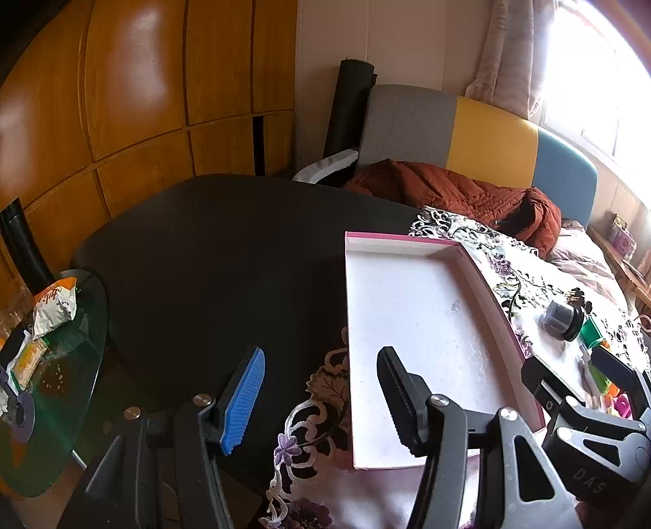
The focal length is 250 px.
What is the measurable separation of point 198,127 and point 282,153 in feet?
1.960

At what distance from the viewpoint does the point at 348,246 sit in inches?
13.98

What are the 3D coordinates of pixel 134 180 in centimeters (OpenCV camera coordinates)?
(-58.4, -32.9, 57.9)

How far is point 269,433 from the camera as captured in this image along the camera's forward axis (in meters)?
0.175

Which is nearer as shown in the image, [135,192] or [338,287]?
[338,287]

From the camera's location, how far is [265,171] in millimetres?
1158

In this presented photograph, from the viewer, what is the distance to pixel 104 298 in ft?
0.925

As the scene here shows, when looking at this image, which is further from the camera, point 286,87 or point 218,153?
point 286,87

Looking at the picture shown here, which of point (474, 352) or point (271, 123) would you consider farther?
point (271, 123)

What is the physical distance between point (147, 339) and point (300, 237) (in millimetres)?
271

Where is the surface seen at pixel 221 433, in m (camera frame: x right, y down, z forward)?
(-0.030, 0.046, 0.063)

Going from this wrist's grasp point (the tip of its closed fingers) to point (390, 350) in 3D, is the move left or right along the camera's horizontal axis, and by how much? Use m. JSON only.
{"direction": "right", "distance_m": 0.032}

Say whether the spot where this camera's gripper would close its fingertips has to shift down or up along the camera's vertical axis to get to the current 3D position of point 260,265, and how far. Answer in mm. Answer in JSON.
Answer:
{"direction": "up", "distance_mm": 60}

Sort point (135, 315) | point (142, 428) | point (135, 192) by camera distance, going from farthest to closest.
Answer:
point (135, 192), point (135, 315), point (142, 428)

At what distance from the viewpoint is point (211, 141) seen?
810 millimetres

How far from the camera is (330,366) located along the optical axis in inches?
8.86

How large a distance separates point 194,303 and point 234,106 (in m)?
0.966

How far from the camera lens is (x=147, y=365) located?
21.4 cm

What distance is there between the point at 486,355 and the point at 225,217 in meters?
0.479

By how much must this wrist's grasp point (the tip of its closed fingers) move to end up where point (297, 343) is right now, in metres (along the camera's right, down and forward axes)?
(-0.022, 0.025, 0.115)

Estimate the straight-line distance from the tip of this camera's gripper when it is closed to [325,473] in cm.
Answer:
11.0

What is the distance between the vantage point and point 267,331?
25.7 cm

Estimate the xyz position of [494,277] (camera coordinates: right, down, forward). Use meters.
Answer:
(0.287, -0.011, 0.340)

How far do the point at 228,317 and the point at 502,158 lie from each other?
1.047m

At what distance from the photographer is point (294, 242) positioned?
38.3 cm

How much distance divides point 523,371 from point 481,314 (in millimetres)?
183

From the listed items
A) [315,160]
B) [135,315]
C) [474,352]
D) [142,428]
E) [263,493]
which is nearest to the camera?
[142,428]
